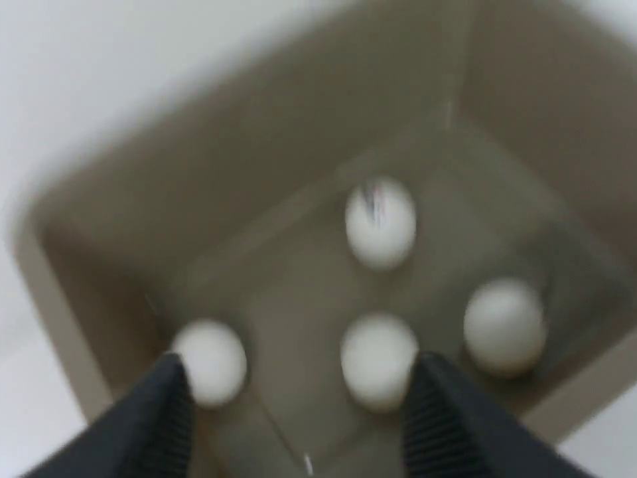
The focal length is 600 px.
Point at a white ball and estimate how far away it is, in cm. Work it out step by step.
Position in the image: (207, 344)
Edges: (196, 321), (230, 400)
Span in pixels = sqrt((230 - 196)**2 + (400 - 321)**2) = 86 px
Physical span ~ 4.5 cm
Distance = focal length * physical span / span in pixels = 600 * 4.5 / 86 = 31.4 cm
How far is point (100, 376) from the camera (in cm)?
23.6
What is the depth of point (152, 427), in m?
0.09
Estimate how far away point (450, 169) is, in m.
0.37
